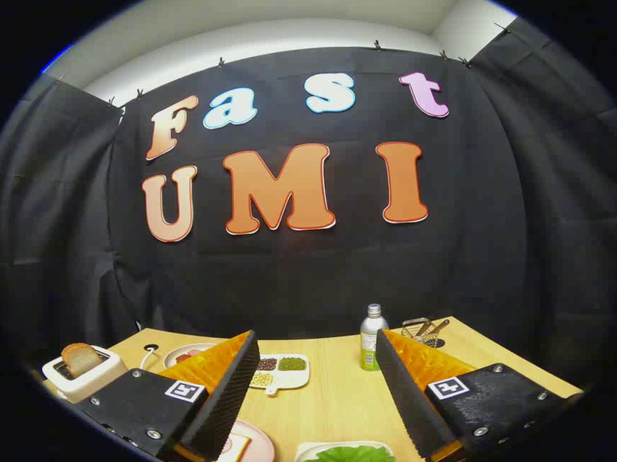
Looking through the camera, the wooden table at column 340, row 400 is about 32.4 cm away.
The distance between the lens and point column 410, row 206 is 69.0 cm.
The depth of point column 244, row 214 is 75.1 cm.
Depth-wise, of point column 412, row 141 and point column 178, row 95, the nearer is point column 412, row 141.
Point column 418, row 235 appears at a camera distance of 69.1 cm.
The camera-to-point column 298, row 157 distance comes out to 72.2 cm.
